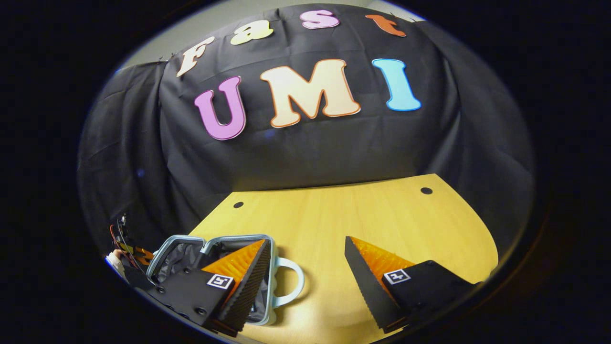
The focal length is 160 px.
- How far apart, point to point, are the small light-blue suitcase seen at [274, 288] and the point at [395, 139]? Measure in mm. Use a full sentence.
- Measured point to point, the small light-blue suitcase seen at [274, 288] and the point at [395, 139] are 726 mm apart.
- How far apart, point to point, are the point at [359, 205] and the wooden table seen at [344, 215]? Measure in mm. Use a full sentence.
- Measured point to point, the point at [359, 205] and the wooden table seen at [344, 215] are 80 mm apart.
- How far apart, point to point, are the point at [283, 270] and the point at [309, 92]? Measure in mm. Use a full sentence.
- Measured point to point, the point at [283, 270] and the point at [309, 92] are 700 mm apart.
- How far apart, point to point, are the point at [323, 214] and the point at [409, 99]? Measure in mm. Use a full sentence.
- Measured point to point, the point at [323, 214] and the point at [409, 99] are 670 mm apart.
- Depth comparison between the small light-blue suitcase seen at [274, 288] and the wooden table seen at [344, 215]: which is farther? Use a full sentence.
- Looking at the small light-blue suitcase seen at [274, 288] and the wooden table seen at [344, 215], the one further back is the wooden table.
